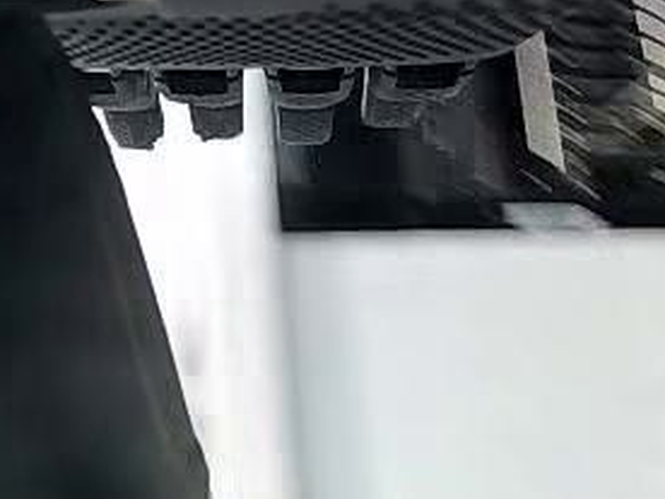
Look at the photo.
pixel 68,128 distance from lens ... 60 millimetres
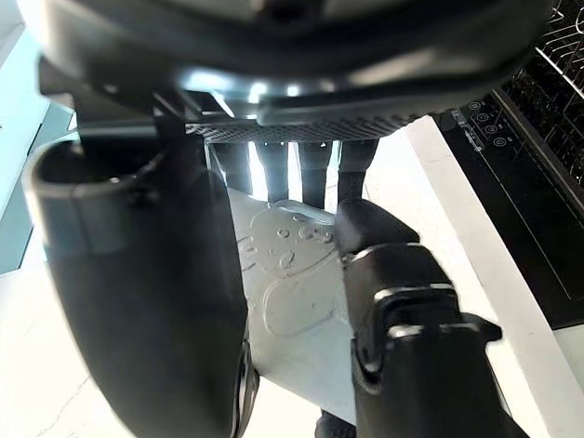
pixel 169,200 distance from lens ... 51 millimetres
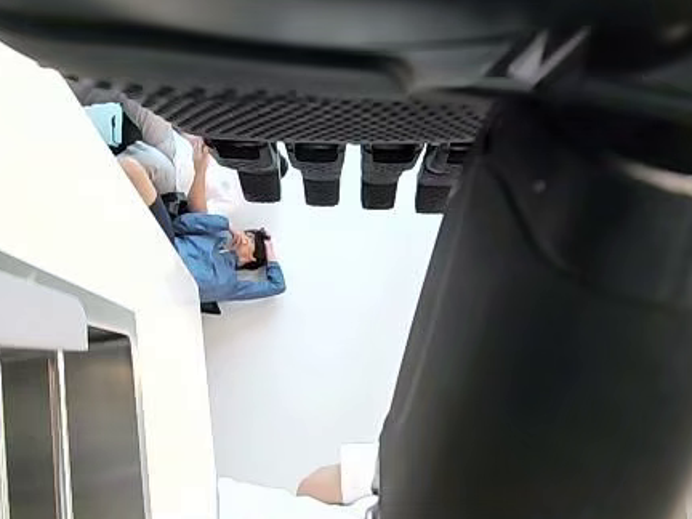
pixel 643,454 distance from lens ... 48 millimetres
